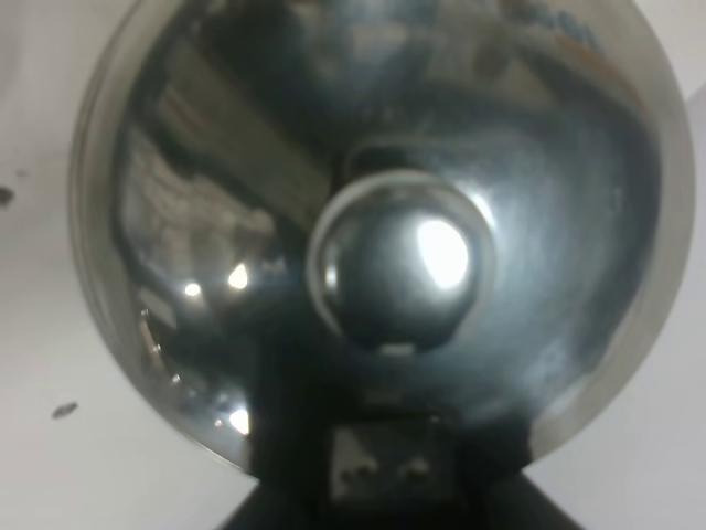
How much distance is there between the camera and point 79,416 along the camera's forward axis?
315mm

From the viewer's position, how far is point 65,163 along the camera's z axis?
21.0 cm

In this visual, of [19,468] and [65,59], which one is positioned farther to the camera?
[19,468]

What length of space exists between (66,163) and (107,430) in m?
0.174

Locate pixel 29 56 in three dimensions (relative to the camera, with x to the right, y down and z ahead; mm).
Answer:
(-86, -55, 179)

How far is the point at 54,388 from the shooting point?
0.289 meters

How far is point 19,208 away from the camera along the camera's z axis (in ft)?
0.696

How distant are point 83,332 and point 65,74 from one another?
4.70 inches

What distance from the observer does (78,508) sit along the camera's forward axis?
381 mm

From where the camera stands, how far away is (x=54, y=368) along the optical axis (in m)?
0.279

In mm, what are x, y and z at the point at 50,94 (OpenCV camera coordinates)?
(-86, -48, 190)

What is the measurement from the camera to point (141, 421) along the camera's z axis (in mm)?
349

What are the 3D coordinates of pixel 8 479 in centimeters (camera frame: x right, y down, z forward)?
(-16.4, 10.1, 32.0)

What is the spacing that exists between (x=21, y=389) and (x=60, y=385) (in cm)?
1.6

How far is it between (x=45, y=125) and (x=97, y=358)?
0.125 m

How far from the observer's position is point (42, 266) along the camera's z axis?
0.770 feet

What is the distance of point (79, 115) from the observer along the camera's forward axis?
0.195 meters

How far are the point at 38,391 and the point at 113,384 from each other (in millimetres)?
35

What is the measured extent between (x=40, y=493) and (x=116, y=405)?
69mm
